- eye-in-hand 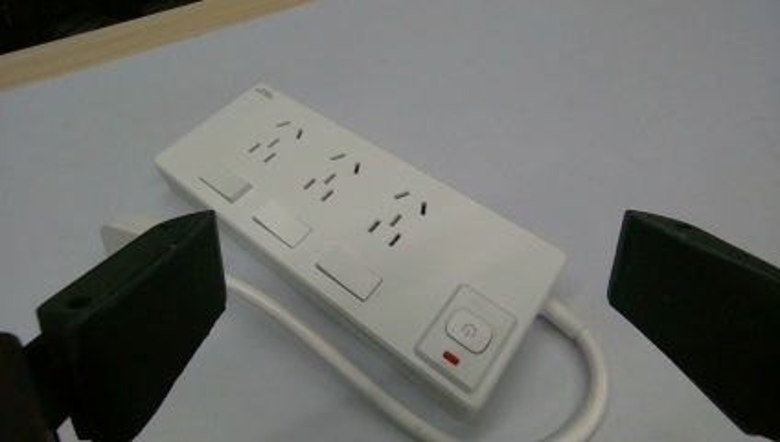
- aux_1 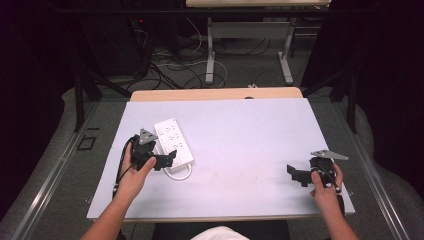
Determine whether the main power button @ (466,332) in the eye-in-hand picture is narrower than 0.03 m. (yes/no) yes
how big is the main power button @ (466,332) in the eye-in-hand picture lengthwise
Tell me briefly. Best guess, 0.019 m.
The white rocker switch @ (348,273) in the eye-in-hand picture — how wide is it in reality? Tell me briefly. Something like 0.014 m.
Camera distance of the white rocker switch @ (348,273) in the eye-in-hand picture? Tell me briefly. Roughly 0.181 m.
